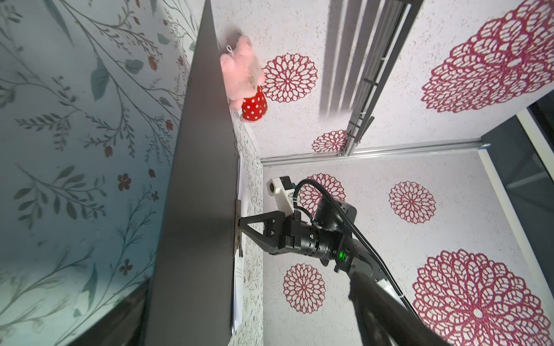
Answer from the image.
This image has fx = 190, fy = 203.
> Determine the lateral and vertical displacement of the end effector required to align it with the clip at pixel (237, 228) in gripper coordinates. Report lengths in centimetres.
3.7 cm to the left, 15.2 cm down
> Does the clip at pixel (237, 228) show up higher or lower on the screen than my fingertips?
higher
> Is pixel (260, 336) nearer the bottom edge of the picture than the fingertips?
yes
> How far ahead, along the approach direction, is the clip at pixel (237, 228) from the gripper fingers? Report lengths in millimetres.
205 mm
